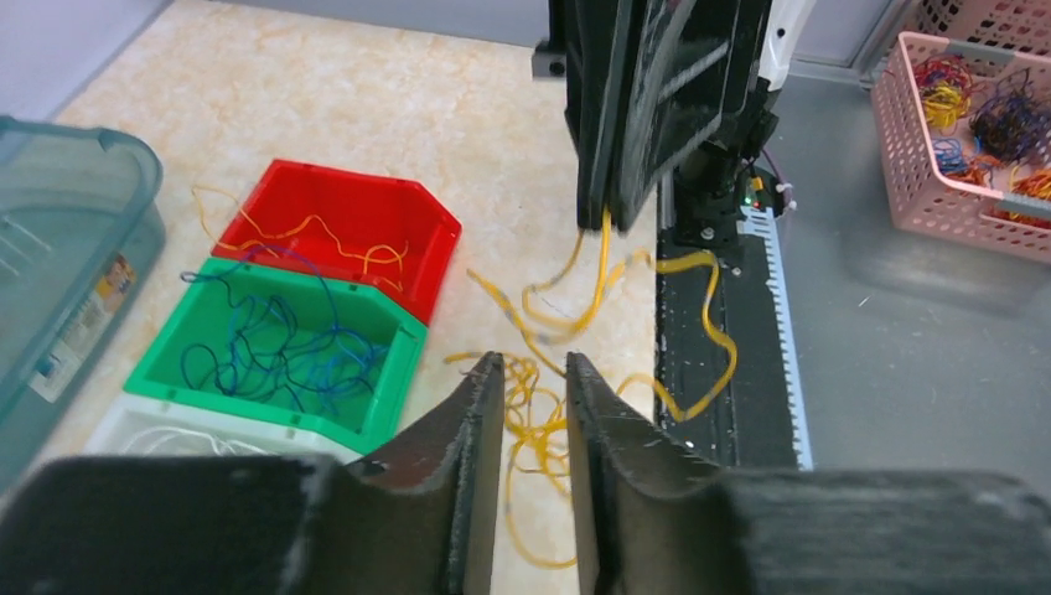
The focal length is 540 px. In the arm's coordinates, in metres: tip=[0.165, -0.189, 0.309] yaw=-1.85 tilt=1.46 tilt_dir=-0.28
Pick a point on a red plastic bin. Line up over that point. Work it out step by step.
Red plastic bin: pixel (377, 211)
Going straight down, the gripper lands at: (531, 550)
Gap right in the picture: about -0.150 m
Gap up in the picture: about 0.290 m
Picture right, in the arm's axes = (cos(yaw), sin(yaw)) = (cos(-1.85), sin(-1.85)) = (-0.276, -0.961)
Picture up, in the arm's axes = (-sin(yaw), cos(yaw)) = (0.961, -0.276)
Move = gap right * picture right + gap up * picture up = -0.150 * (-0.276, -0.961) + 0.290 * (0.961, -0.276) = (0.320, 0.064) m
New position = tip + move = (0.165, -0.189) + (0.320, 0.064) = (0.485, -0.125) m
Distance to move = sqrt(0.320^2 + 0.064^2) = 0.326 m
Lined up already (within 0.02 m)? 0.326 >= 0.02, so no
